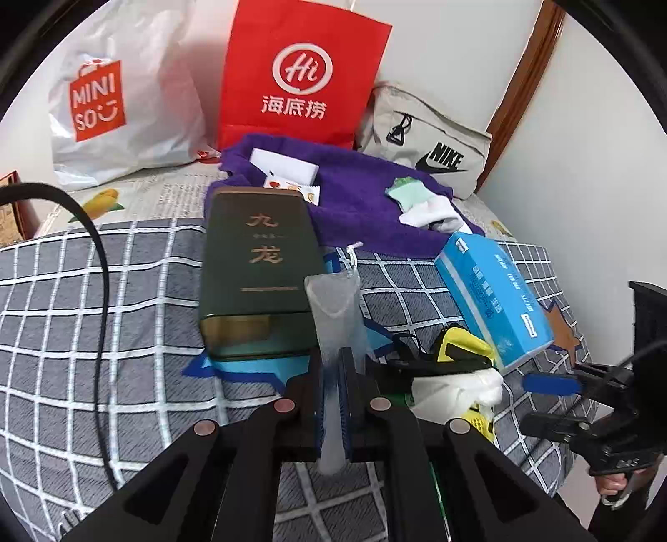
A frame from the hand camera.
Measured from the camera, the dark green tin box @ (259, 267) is 14.2 cm away.
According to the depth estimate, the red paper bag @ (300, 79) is 27.6 cm from the camera.
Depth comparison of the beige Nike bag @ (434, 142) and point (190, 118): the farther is the beige Nike bag @ (434, 142).
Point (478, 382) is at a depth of 15.8 cm.
